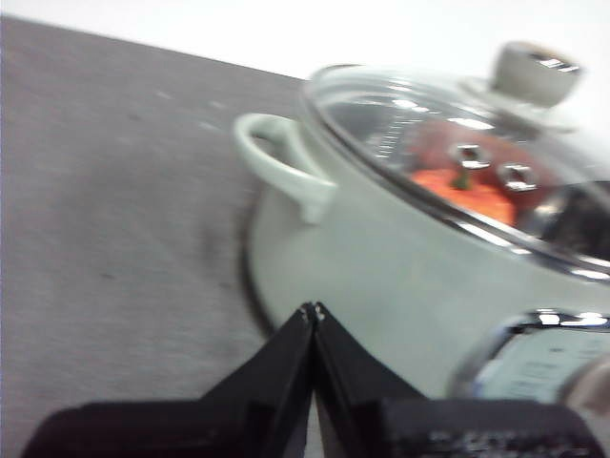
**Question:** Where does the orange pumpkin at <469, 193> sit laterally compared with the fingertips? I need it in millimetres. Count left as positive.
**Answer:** -106

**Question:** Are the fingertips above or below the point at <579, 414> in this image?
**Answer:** above

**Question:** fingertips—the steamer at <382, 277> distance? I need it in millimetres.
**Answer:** 73

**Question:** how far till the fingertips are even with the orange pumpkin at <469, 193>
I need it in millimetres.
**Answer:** 167

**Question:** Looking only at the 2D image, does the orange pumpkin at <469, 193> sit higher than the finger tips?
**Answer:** yes

